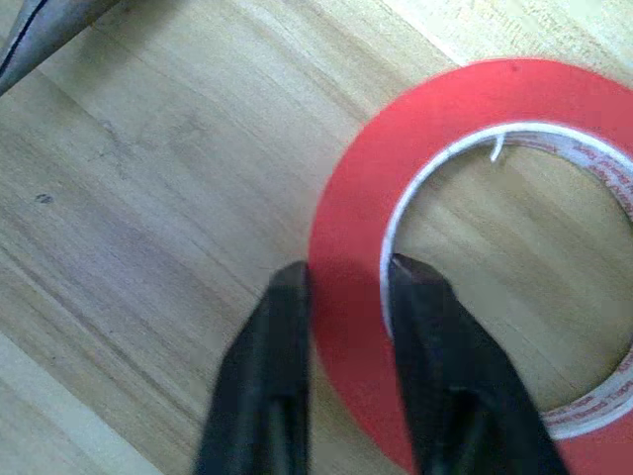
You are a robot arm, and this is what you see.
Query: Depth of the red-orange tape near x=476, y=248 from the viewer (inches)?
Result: 4.2 in.
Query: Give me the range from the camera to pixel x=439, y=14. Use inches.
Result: 4.3 in.
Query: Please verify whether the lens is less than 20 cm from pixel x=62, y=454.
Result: Yes.
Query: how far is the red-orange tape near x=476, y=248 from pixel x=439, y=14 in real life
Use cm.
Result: 6.7 cm.
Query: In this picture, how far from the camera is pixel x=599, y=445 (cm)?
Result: 9.0 cm.
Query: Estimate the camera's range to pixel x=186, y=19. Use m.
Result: 0.110 m.
